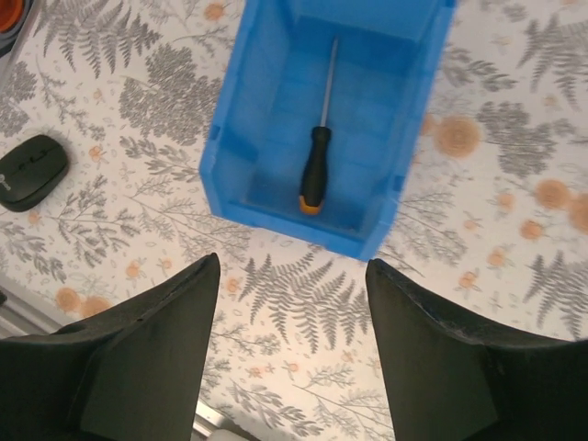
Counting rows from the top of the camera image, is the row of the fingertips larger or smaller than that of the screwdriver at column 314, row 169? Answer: larger
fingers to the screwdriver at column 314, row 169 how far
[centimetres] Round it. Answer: 22 centimeters
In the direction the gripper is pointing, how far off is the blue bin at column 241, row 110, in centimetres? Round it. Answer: 18 centimeters
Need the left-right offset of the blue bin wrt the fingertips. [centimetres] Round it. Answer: 5 centimeters left
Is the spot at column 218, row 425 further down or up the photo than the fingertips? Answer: down
